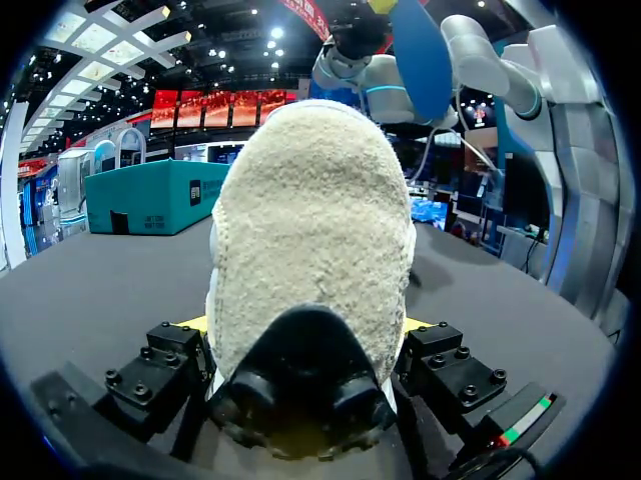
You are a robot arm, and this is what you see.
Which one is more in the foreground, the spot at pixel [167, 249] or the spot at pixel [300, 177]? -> The spot at pixel [300, 177]
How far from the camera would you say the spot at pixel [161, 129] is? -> 395.6 cm
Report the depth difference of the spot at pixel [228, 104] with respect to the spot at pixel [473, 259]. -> 397.3 cm
